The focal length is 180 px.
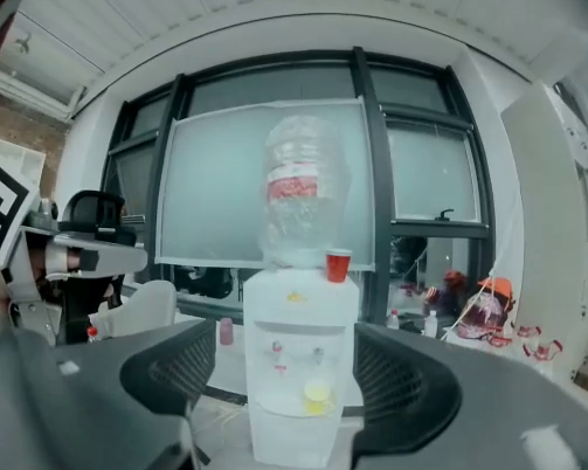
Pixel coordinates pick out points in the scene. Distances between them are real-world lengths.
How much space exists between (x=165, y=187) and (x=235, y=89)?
109.9 cm

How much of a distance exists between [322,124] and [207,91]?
166.0 cm

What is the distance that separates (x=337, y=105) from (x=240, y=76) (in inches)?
39.74

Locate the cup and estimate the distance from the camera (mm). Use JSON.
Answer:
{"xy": [339, 265], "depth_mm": 438}

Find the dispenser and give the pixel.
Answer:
(298, 427)

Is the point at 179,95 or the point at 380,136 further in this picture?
the point at 179,95

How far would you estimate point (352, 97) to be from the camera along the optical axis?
1.218 metres

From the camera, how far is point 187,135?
123.9cm

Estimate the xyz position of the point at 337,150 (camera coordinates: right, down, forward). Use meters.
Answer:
(0.132, -0.254, 0.495)

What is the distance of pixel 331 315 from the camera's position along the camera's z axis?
41.8cm

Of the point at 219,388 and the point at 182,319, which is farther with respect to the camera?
the point at 182,319

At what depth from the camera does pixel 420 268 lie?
48.64 inches

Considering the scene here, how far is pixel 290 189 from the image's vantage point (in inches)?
18.84

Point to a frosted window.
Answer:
(212, 175)

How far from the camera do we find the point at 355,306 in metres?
0.417

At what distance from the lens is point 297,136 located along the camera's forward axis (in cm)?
46.6

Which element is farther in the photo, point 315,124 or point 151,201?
point 151,201

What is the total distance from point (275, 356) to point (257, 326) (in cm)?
11.3

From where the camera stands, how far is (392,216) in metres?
1.010

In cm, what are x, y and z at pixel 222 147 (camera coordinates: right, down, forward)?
(-53.8, -67.0, 120.3)

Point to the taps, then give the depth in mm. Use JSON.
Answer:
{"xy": [278, 350], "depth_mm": 455}
